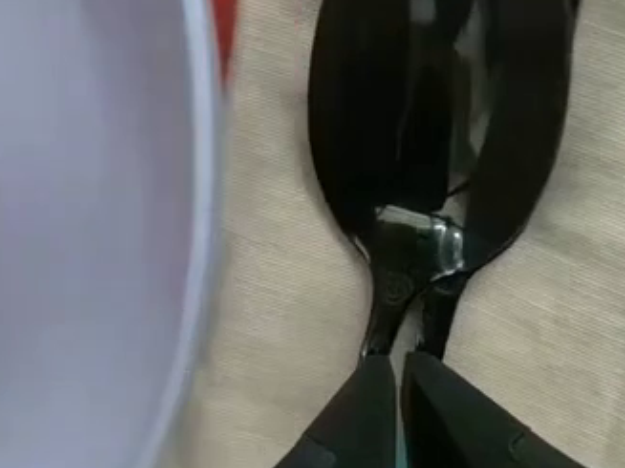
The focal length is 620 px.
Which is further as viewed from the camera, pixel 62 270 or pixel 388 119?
pixel 62 270

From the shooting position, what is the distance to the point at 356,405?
0.08 m

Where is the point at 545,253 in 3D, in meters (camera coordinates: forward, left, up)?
(0.106, -0.041, -0.003)

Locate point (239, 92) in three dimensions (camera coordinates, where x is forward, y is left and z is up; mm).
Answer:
(120, 14, 27)

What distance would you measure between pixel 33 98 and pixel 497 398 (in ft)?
0.36

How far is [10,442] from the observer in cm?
14.4

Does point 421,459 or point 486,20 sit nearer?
point 421,459

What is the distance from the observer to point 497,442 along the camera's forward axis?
0.222 feet

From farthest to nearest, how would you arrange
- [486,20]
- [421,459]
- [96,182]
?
[96,182]
[486,20]
[421,459]

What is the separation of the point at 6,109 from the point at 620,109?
0.12 metres

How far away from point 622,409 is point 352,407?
0.06 meters

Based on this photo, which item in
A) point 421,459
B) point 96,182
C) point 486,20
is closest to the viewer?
point 421,459

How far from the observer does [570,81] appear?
3.99 inches

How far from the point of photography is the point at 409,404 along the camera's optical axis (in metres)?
0.09

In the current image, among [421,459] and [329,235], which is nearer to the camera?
[421,459]

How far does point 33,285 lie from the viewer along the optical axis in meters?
0.14

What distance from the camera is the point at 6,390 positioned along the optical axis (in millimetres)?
142

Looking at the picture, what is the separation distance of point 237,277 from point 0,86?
2.50 inches

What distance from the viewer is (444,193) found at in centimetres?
10.9

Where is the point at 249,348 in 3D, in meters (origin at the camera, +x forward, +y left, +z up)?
(0.125, 0.013, -0.023)

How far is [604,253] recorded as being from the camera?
0.336 ft

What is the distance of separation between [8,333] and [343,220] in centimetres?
8.2
